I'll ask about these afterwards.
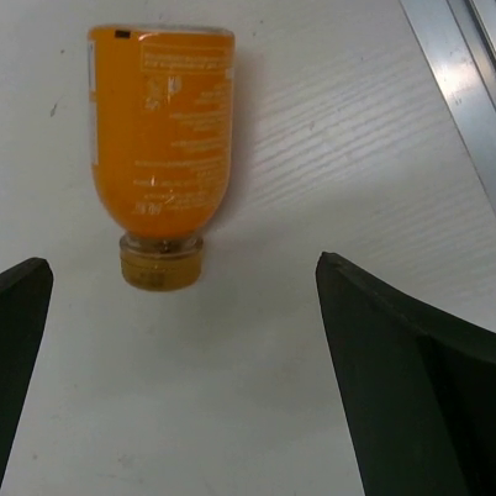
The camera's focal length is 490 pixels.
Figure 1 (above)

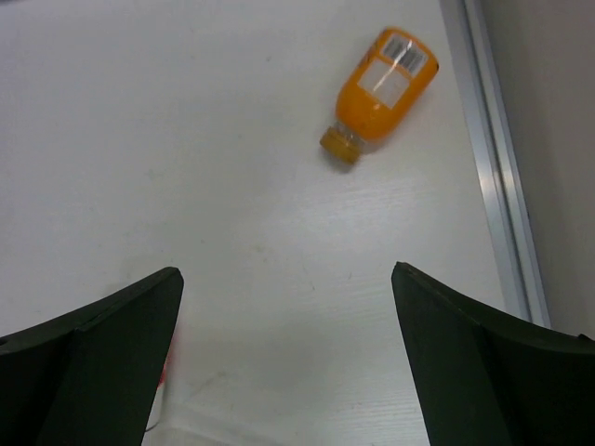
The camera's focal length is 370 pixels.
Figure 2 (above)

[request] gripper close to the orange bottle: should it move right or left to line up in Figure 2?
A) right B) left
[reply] A
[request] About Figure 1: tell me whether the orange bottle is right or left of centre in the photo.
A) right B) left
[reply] B
